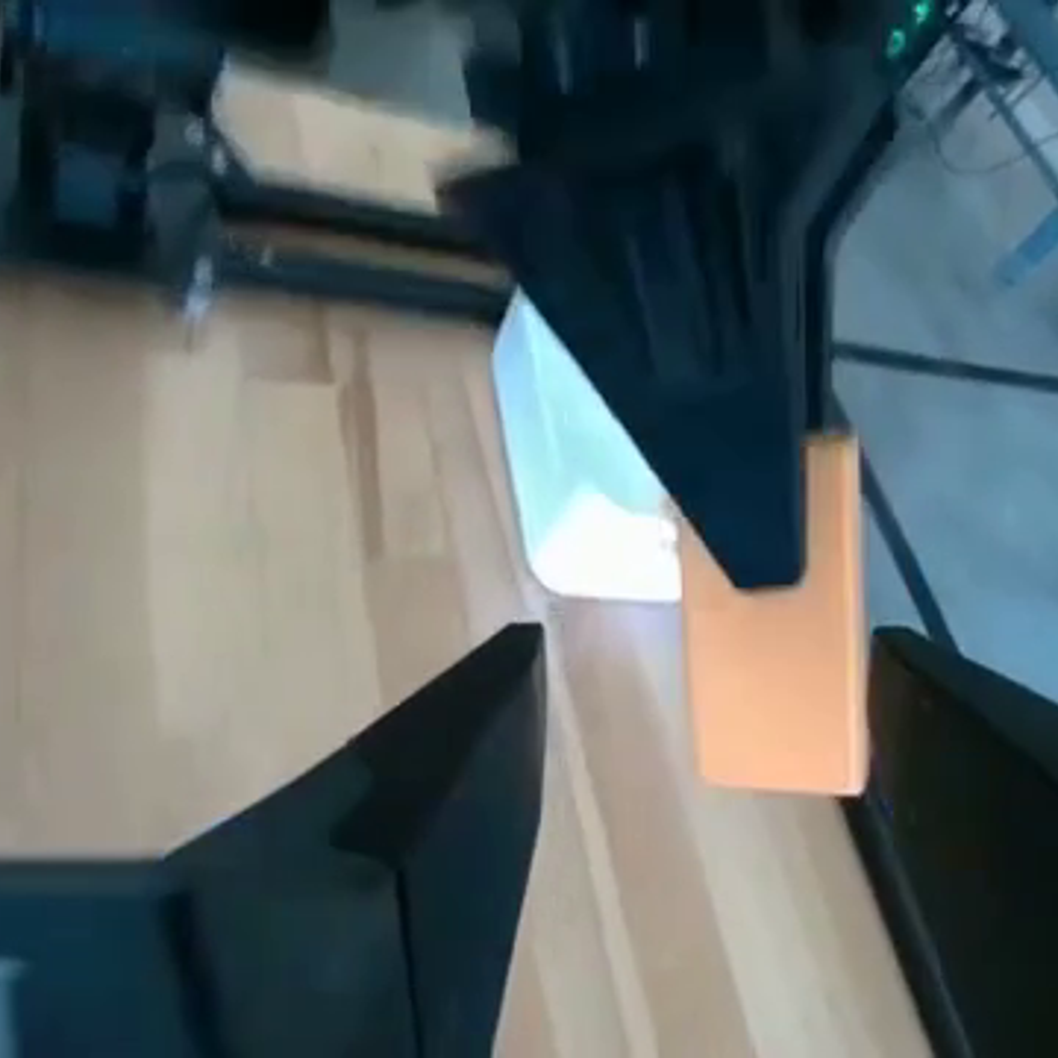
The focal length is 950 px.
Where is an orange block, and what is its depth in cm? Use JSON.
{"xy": [771, 642], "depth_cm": 16.4}
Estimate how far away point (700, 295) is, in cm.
14.8
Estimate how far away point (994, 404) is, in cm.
270.9
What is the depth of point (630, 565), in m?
0.494
